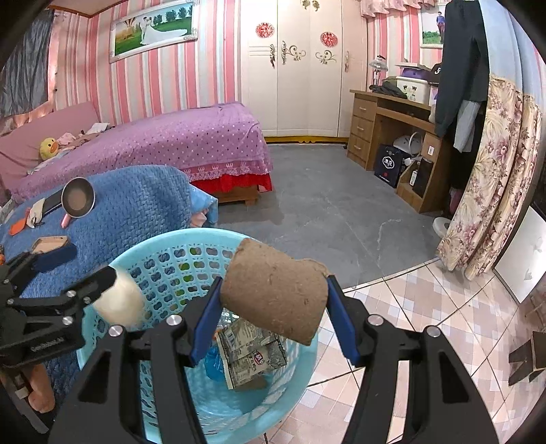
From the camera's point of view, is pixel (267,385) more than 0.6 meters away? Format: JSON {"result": false}
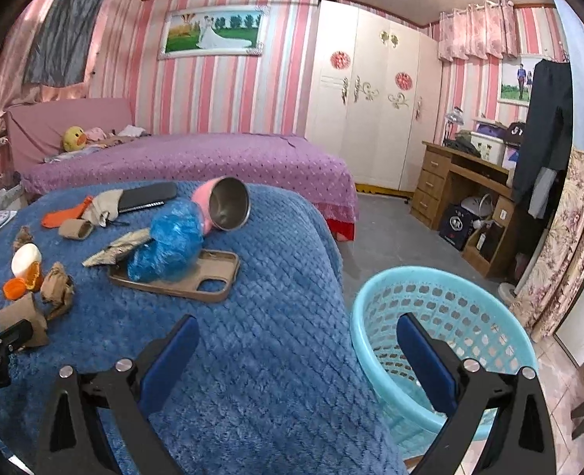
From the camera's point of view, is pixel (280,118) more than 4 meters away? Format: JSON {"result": false}
